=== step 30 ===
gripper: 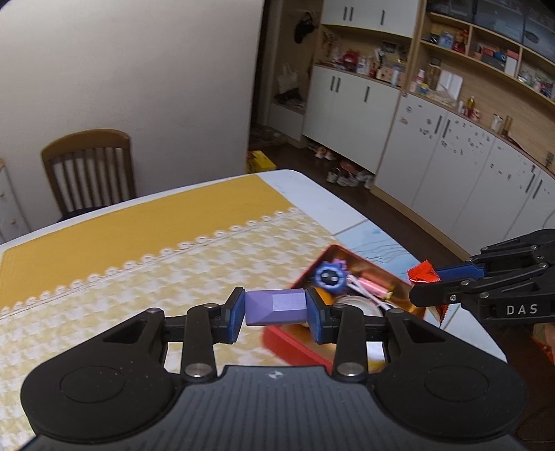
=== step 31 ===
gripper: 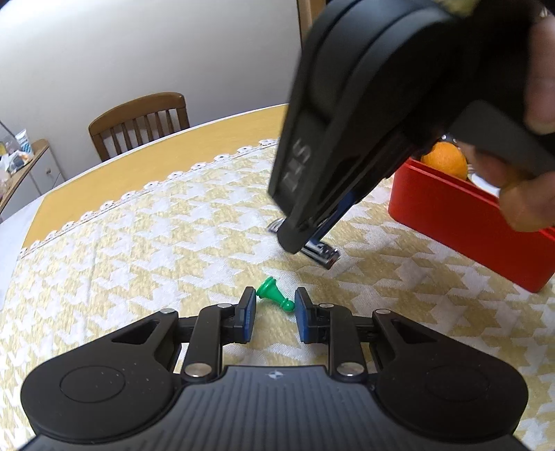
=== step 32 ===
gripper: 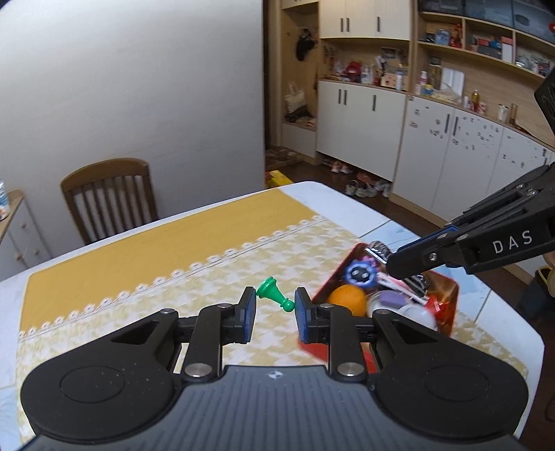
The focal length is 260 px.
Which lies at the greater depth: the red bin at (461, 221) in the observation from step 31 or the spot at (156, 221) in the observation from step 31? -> The spot at (156, 221) in the observation from step 31.
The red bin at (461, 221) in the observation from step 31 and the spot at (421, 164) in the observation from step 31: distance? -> Around 5.7 cm.
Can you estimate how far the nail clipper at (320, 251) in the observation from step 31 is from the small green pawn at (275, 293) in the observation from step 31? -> Around 4.1 cm.
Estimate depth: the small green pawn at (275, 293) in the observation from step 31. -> Around 16.7 cm.
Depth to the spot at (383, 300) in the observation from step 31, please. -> Around 16.6 cm.
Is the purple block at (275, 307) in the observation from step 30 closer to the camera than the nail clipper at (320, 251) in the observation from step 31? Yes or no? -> Yes.
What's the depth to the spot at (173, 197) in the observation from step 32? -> Around 123.1 cm.
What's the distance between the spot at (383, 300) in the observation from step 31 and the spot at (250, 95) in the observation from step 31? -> Around 121.2 cm.
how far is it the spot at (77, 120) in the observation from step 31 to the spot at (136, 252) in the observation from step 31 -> Around 100.9 cm.
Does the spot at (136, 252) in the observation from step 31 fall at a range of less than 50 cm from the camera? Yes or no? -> Yes.
